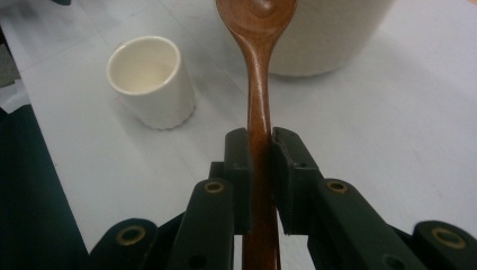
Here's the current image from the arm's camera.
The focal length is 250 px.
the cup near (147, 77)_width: 57 mm.
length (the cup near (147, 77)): 83 mm.
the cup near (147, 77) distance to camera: 242 mm.
